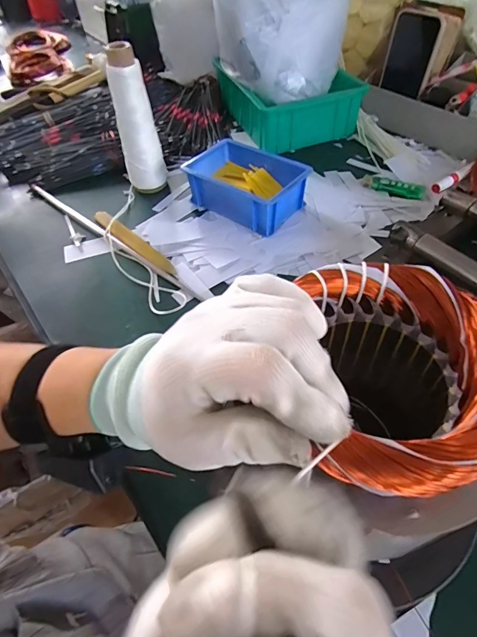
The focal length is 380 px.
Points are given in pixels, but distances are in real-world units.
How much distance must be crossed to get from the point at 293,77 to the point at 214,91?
8.27 inches

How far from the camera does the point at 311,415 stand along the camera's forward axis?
14.6 cm

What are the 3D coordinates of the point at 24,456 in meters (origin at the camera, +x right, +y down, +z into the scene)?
(-0.551, 0.355, 0.971)

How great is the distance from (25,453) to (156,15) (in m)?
1.027

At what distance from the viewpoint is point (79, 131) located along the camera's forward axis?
24.74 inches

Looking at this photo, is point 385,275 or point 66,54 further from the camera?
point 66,54

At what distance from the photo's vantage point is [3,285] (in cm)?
160.2

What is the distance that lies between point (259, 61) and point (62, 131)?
0.343m

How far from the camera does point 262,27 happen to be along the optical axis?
521 millimetres

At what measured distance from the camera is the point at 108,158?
58.5 cm

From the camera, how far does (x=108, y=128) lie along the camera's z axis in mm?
624

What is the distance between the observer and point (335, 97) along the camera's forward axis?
565mm

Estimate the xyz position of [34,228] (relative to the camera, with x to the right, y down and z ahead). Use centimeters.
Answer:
(-28.2, -12.4, 52.2)

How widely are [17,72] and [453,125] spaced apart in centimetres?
93.5

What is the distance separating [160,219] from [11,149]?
29.9 centimetres

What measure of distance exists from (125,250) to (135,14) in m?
0.616

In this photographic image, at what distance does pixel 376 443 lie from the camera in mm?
157

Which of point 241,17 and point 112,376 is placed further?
point 241,17

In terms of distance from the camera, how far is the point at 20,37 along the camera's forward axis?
102.4 centimetres

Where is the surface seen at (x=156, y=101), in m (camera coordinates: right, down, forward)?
(-0.156, -0.411, 0.716)

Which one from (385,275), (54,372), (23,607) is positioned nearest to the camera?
(385,275)

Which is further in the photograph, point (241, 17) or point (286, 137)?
point (286, 137)

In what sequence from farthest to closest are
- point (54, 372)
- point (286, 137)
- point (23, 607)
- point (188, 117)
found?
point (188, 117)
point (286, 137)
point (23, 607)
point (54, 372)
